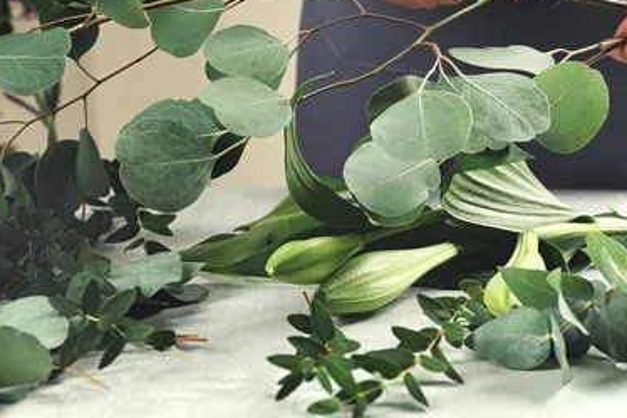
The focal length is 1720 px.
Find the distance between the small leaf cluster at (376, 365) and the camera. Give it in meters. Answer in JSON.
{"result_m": 0.950}
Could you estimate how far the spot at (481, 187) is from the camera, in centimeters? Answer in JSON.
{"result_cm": 114.1}
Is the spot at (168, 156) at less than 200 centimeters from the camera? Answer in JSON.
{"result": true}
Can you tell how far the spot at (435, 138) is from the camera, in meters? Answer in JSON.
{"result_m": 1.022}
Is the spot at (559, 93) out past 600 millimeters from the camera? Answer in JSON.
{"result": true}
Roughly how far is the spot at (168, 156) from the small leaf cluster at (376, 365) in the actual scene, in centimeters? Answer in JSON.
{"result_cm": 22.5}
